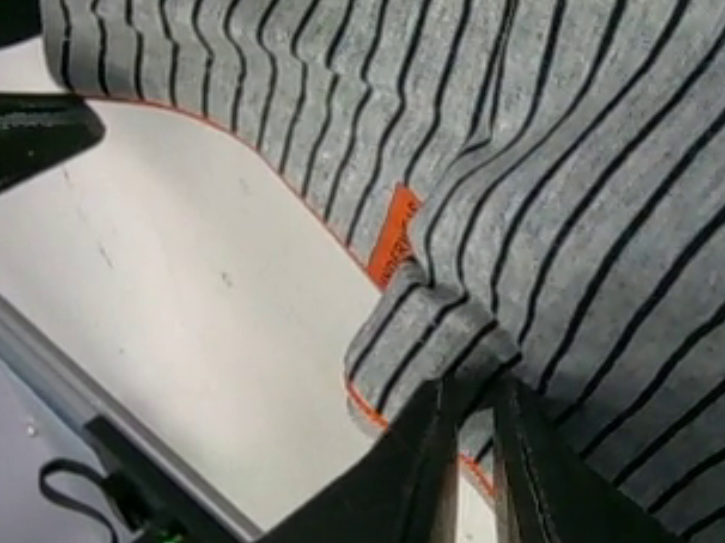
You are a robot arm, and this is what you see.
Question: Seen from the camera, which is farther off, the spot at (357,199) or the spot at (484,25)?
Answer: The spot at (357,199) is further away.

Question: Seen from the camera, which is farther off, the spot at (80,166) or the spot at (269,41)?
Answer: The spot at (80,166) is further away.

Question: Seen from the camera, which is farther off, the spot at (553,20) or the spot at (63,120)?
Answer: The spot at (63,120) is further away.

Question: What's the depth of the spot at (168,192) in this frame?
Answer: It's 25.5 cm away.

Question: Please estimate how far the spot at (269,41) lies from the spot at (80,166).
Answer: Approximately 16.8 cm.

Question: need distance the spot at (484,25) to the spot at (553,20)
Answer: 1.4 cm

